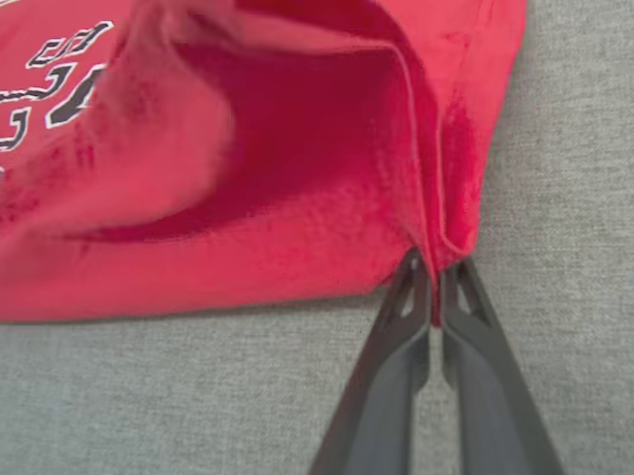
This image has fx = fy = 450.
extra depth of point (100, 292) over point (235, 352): 30 mm
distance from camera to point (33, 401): 181 mm
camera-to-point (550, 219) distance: 111 mm
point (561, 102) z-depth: 122 mm
